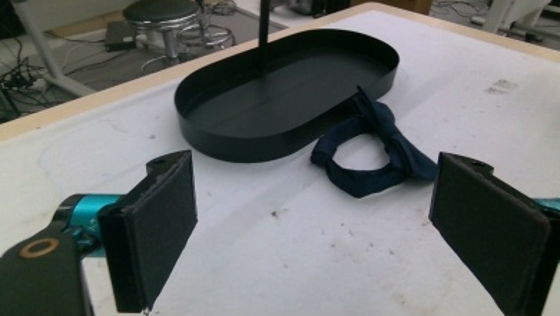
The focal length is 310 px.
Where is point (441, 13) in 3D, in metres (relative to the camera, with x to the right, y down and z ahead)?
(1.451, -1.297, 2.729)

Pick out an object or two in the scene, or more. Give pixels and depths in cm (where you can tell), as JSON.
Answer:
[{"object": "tray", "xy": [287, 89], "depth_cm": 37.8}, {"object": "bow tie", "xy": [373, 152]}]

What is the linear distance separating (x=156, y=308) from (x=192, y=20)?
1310 mm

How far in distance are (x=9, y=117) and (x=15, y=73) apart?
18.93 inches

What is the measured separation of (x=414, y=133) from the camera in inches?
12.44

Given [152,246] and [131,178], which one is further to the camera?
[131,178]

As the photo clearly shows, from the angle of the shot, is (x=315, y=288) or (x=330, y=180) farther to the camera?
(x=330, y=180)

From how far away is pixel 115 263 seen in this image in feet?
0.217

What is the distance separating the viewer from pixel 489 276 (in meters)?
0.077

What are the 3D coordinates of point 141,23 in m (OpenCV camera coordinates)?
(-0.541, -0.525, 1.192)

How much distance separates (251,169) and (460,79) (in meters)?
0.316

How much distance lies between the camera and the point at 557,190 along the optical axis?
0.856ft

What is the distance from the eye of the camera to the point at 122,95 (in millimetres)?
398

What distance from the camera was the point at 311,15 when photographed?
8.205 feet

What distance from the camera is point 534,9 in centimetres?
198.5

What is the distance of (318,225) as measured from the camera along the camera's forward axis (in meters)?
0.232

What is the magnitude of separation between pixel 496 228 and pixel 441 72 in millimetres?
407

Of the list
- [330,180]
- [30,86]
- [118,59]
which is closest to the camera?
[330,180]
